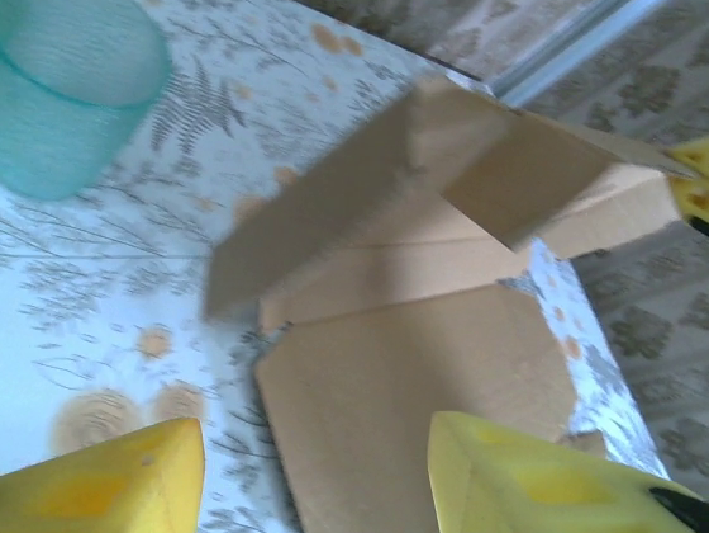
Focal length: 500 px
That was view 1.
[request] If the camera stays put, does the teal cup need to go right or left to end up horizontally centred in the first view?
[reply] right
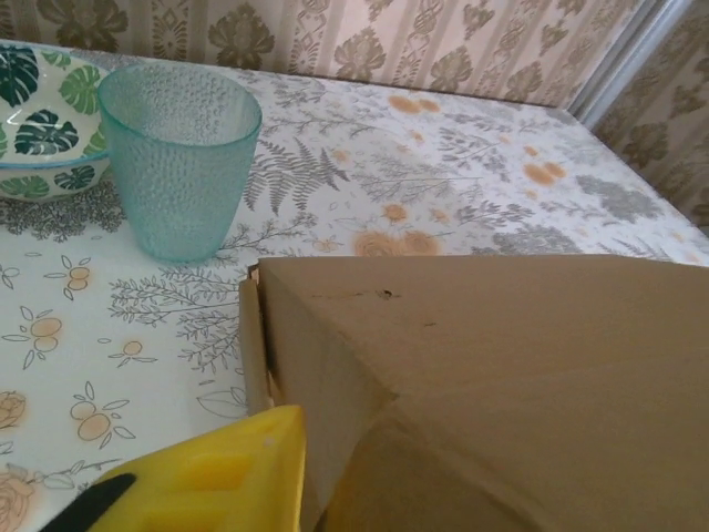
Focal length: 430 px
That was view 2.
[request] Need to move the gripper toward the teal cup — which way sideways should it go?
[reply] left
